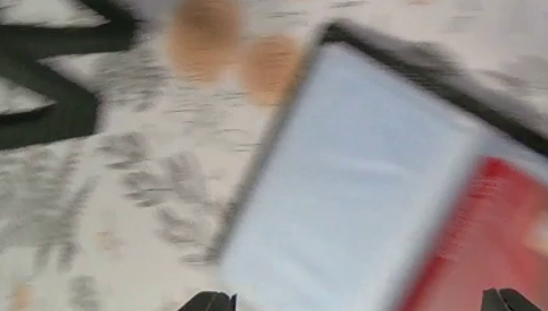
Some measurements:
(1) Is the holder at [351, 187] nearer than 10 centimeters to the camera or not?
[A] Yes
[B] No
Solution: [B]
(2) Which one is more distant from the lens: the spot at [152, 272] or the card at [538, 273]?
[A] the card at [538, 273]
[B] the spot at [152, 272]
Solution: [B]
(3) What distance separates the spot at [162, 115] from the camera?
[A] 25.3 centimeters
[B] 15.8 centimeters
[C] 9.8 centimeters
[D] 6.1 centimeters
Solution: [A]
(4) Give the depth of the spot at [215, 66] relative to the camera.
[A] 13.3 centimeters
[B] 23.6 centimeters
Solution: [B]
